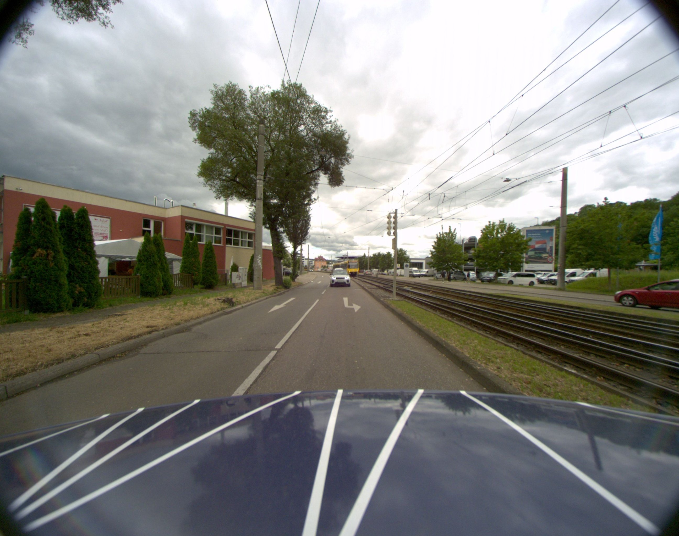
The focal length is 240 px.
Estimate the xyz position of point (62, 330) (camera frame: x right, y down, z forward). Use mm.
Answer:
(-7473, 1594, 6396)

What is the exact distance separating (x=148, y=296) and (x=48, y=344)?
7.07 m

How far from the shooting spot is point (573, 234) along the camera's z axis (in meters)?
20.4

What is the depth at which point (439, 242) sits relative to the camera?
43.1 metres

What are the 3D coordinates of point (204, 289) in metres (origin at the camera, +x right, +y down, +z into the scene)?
(-9.30, 1.29, 16.25)

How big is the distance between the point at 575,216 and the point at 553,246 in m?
34.5

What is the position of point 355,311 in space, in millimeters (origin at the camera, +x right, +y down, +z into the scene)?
(605, 1684, 9965)

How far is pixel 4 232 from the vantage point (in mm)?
14599

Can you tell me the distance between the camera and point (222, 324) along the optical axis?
7764 mm

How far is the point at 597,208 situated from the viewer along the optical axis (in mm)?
20444

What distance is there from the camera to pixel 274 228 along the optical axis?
18.3m

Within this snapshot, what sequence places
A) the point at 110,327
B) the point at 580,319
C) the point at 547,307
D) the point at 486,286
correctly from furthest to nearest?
the point at 486,286, the point at 547,307, the point at 580,319, the point at 110,327

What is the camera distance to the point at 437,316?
9125mm

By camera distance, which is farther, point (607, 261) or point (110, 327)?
point (607, 261)

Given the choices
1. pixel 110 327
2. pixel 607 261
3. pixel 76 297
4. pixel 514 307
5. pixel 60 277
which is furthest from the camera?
pixel 607 261

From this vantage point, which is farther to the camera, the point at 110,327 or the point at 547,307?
the point at 547,307

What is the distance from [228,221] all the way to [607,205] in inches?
1343

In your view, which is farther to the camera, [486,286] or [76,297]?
[486,286]

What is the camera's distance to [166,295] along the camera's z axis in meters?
12.0

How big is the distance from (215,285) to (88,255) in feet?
27.1

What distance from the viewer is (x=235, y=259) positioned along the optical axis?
2610 cm

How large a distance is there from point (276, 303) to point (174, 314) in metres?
4.94

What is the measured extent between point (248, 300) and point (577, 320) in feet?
43.3
